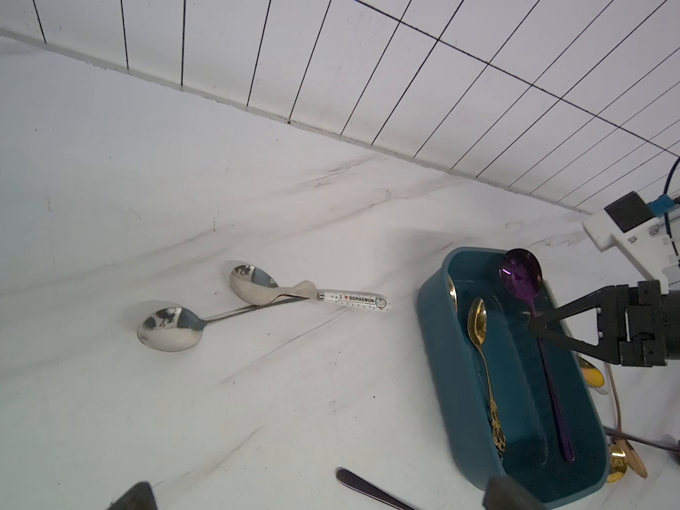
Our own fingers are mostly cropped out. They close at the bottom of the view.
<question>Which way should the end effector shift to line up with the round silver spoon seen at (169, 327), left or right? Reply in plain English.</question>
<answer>That's left.</answer>
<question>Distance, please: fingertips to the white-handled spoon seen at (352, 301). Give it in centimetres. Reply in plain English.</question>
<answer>Around 27.2 cm, I'd say.</answer>
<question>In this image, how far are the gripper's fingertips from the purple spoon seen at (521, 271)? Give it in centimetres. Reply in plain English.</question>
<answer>I estimate 36.3 cm.</answer>
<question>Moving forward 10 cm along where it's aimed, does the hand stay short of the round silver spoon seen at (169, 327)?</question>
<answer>Yes.</answer>
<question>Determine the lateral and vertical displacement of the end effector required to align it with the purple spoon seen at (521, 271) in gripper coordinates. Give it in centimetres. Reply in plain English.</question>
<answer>Move the gripper 22.4 cm right and 5.1 cm down.</answer>
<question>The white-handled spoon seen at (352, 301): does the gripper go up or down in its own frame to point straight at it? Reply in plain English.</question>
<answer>The gripper should go down.</answer>
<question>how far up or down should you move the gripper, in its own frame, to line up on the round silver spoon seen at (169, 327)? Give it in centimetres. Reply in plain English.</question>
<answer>It's 5.0 cm down in the gripper's frame.</answer>
